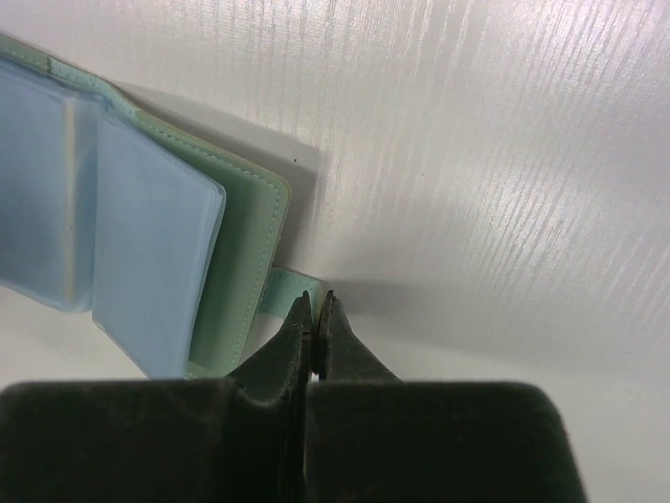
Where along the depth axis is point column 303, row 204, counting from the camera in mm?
147mm.
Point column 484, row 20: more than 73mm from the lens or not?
Yes.
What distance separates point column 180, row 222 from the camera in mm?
130mm.
